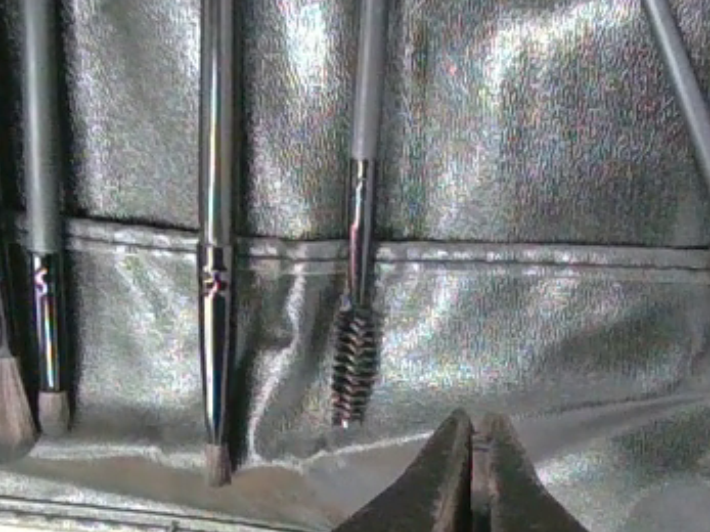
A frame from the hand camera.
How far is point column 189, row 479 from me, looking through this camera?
20.5 cm

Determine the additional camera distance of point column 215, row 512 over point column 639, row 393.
3.6 cm

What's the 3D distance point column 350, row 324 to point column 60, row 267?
6.2 cm

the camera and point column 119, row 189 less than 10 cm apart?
no

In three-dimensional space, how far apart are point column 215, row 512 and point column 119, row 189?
7.6 cm

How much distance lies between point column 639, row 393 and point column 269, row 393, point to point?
7.8 cm

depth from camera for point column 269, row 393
19.3 cm

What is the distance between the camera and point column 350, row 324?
18.4 cm

